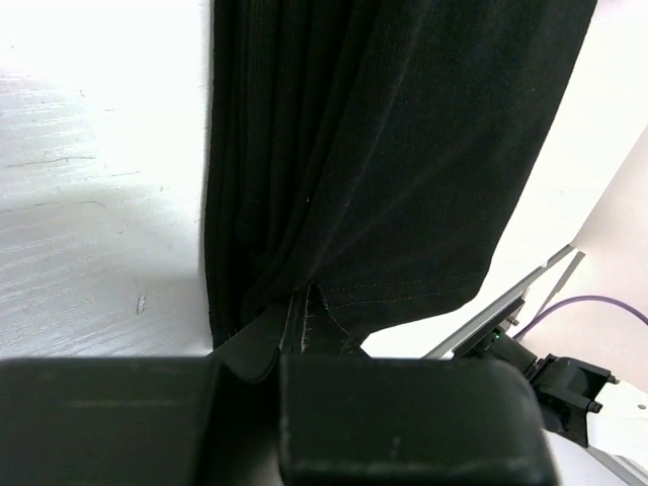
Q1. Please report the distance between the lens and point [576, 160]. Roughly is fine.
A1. It's roughly 379mm from the lens.

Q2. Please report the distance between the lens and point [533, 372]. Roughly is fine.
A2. It's roughly 483mm from the lens.

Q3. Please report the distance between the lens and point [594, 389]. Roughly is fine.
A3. It's roughly 436mm from the lens.

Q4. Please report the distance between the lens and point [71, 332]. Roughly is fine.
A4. It's roughly 111mm from the lens.

